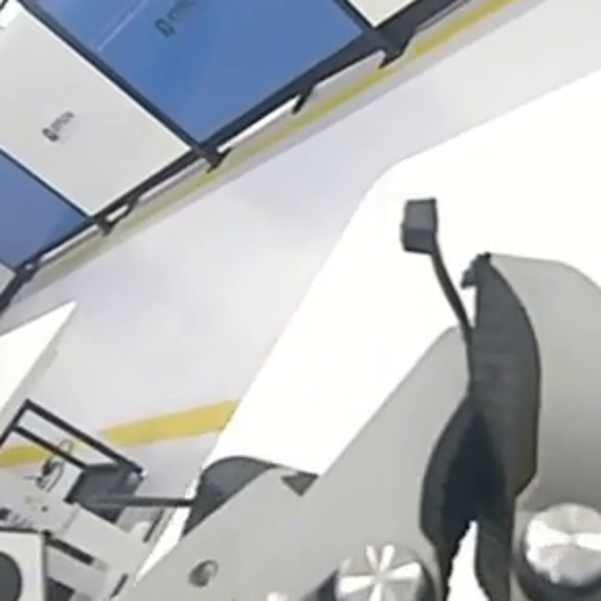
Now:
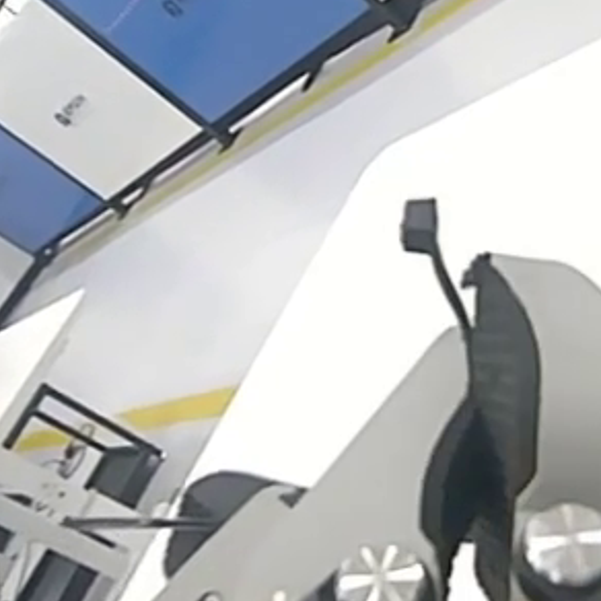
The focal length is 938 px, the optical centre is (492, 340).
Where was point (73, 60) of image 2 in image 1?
[62, 76]
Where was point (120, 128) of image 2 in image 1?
[108, 145]
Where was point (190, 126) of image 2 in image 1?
[178, 145]
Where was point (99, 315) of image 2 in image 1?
[85, 330]
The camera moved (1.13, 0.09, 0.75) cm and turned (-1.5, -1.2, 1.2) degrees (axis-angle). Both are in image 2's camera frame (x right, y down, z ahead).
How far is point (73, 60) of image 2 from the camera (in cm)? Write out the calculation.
Match in image 1: (62, 76)
Lens distortion: too large to triangulate
Depth by eye: about 345.9 cm
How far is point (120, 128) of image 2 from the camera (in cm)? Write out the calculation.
Match in image 1: (108, 145)
Lens distortion: small
Corrected for the turn = (108, 145) rotated by (1.5, 1.2, -1.2) degrees = (124, 129)
Disparity in x = 124 - 120 = 4 px, too small to triangulate
Depth by eye: about 369.5 cm
